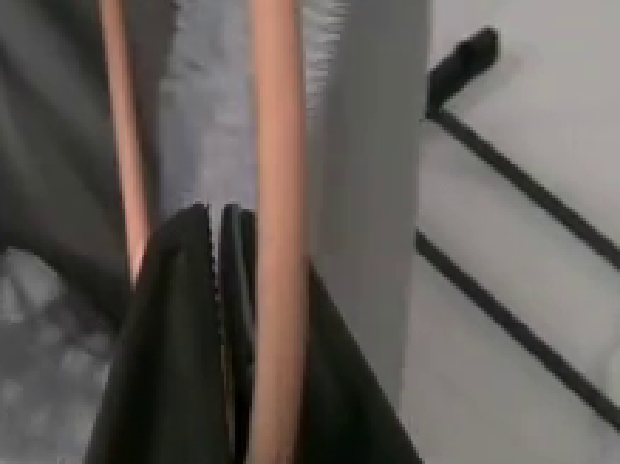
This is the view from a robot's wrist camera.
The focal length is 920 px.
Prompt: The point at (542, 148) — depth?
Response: Its depth is about 1.180 meters.

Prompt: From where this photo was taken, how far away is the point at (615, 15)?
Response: The depth is 1.261 meters.

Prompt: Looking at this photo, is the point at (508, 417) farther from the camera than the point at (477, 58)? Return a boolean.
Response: false

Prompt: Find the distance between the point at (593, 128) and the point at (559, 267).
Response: approx 0.194 meters

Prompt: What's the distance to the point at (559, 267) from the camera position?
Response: 1.106 meters.

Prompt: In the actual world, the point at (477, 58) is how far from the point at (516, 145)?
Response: Straight line: 0.120 meters.

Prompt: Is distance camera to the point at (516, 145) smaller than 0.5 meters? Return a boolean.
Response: false

